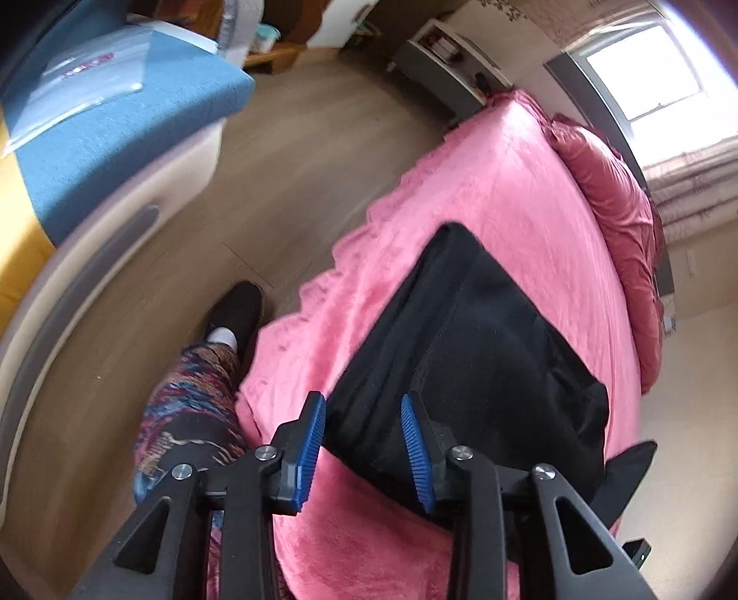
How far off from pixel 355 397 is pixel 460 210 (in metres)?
0.223

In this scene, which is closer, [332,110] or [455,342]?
[455,342]

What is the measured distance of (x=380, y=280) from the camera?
0.228m

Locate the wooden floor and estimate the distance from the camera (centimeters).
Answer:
(295,157), 68.2 centimeters

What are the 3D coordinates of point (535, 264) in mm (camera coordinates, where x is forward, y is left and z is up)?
(299, -212, 69)

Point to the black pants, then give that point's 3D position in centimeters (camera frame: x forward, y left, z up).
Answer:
[470,351], at (17.5, -7.0, -2.0)

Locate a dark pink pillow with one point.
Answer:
(618, 217)

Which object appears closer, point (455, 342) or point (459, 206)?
point (455, 342)

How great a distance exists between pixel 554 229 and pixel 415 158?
0.748m

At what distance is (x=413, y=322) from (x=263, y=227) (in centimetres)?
54.1

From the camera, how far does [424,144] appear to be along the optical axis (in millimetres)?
1005

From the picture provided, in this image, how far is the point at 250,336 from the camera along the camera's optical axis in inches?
19.71

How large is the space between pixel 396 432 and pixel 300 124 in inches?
35.71

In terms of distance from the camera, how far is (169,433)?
136 millimetres

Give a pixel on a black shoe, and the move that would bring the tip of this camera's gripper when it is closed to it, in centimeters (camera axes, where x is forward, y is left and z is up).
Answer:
(235, 309), offset (34.7, 22.9, 5.4)

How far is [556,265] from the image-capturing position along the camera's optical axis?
1.106ft

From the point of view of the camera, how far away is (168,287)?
46.8cm

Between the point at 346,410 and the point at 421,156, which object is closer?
the point at 346,410

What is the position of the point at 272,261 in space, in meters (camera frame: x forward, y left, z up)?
(0.595, 0.198, 0.128)

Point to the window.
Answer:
[655, 78]

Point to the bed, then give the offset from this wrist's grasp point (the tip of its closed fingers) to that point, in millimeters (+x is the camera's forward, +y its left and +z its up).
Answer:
(484, 194), offset (160, -144, 184)

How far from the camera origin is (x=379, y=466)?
0.424 feet

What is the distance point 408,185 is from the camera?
526mm
